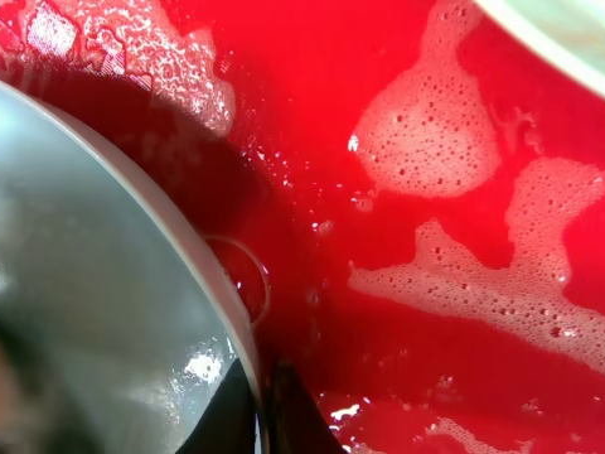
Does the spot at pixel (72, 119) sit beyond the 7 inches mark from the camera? No.
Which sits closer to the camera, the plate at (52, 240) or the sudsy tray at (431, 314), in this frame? The sudsy tray.
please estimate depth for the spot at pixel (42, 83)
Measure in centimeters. About 9.6 centimeters.
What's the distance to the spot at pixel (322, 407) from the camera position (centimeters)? About 9.8 centimeters.
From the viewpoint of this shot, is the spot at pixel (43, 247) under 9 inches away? Yes.
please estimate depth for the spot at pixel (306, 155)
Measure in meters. About 0.083 meters.
